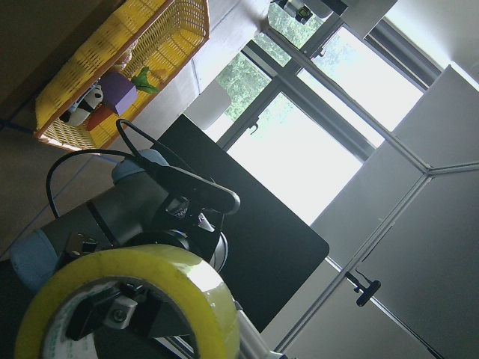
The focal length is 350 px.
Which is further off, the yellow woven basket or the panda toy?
yellow woven basket
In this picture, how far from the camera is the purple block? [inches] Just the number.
27.1
